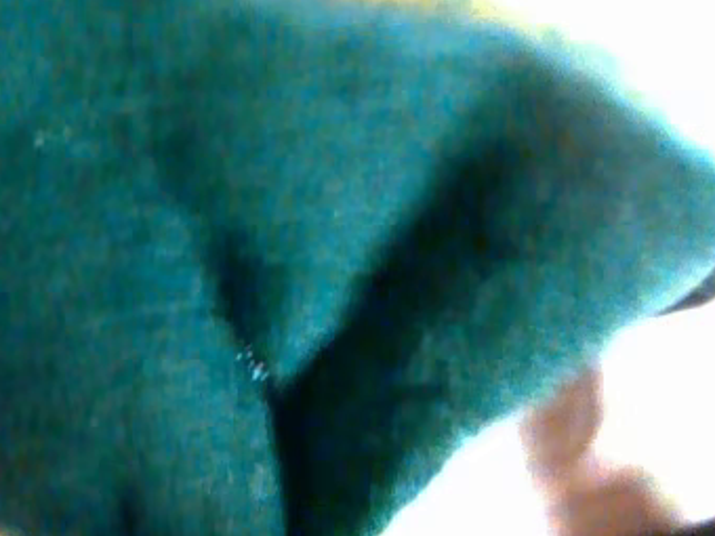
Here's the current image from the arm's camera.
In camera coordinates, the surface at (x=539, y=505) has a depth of 461 millimeters.
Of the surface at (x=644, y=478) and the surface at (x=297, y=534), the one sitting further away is the surface at (x=644, y=478).
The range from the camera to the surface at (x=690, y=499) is 513 millimeters.
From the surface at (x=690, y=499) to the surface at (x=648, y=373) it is 120 millimeters.
